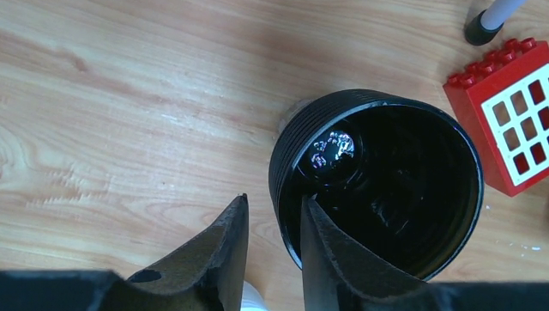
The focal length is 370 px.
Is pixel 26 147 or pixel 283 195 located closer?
pixel 283 195

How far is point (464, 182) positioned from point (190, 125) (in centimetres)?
18.4

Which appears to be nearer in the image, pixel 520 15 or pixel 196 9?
pixel 196 9

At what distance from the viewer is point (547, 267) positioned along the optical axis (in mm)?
339

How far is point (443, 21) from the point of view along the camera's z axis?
27.0 centimetres

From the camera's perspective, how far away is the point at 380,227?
0.628ft

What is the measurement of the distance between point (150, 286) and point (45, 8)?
0.812ft

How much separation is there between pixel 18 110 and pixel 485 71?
325 mm

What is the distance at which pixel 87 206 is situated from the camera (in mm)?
280

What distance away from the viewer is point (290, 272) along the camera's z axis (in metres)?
0.312

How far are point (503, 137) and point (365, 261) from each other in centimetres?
23.2

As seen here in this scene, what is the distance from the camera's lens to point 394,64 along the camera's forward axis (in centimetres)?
27.4

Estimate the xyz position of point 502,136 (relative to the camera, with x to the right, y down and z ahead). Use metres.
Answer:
(0.163, -0.014, 0.263)

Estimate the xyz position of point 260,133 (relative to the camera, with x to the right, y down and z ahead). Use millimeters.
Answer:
(-11, -16, 278)

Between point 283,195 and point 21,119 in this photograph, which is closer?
point 283,195

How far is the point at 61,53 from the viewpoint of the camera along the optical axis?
0.249m

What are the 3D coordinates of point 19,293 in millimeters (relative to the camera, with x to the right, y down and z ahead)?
(-23, 12, 33)

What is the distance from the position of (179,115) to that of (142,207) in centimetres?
7.8

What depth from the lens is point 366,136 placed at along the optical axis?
8.46 inches

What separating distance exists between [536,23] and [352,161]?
0.627 ft

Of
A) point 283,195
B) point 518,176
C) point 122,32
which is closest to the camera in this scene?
point 283,195

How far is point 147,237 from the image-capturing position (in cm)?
29.1

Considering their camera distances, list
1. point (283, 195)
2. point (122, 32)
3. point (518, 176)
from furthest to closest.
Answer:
1. point (518, 176)
2. point (122, 32)
3. point (283, 195)
